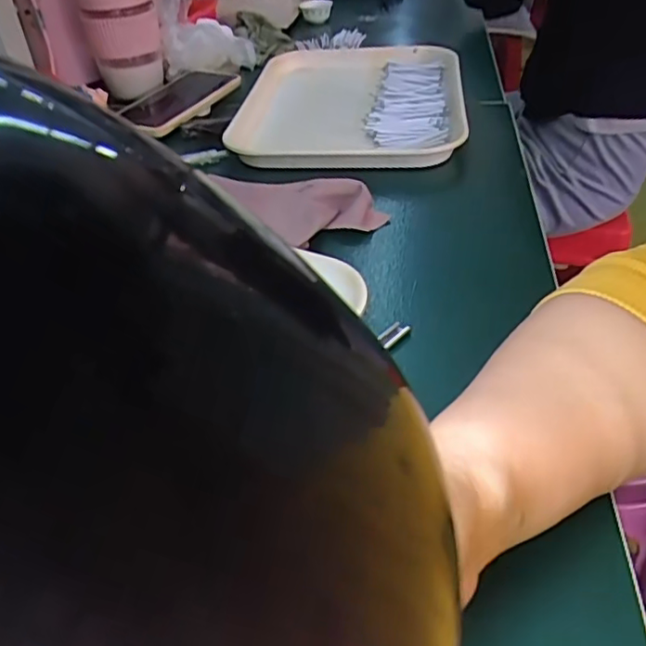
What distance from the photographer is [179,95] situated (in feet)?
2.620

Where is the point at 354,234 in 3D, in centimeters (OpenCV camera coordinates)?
(2.3, -6.7, 45.7)

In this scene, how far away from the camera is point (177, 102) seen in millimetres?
754

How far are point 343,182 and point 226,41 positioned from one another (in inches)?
15.65

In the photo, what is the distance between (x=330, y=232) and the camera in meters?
0.458

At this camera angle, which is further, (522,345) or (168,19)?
(168,19)

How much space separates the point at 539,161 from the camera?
3.089ft

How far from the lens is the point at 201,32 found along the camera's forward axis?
72.3 cm

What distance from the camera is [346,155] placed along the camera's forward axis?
0.527m

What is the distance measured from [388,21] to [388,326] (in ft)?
2.675

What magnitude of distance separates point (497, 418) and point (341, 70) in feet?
2.072

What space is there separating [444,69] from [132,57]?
14.49 inches

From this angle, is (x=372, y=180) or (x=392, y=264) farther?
(x=372, y=180)

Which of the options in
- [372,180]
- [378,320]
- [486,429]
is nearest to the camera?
[486,429]

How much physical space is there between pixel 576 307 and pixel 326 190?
243 mm

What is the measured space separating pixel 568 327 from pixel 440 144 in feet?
1.161

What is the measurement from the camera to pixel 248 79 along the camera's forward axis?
783 mm

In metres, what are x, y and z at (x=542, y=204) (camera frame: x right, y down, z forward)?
(0.350, -0.189, 0.966)

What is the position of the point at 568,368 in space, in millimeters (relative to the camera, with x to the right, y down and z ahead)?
(98, 18, 241)

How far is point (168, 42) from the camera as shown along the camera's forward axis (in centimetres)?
72.0

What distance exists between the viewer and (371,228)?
0.465 m

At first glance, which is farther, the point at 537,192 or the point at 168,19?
the point at 537,192

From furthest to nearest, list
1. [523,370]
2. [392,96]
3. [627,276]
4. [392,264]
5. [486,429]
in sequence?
1. [392,96]
2. [392,264]
3. [627,276]
4. [523,370]
5. [486,429]
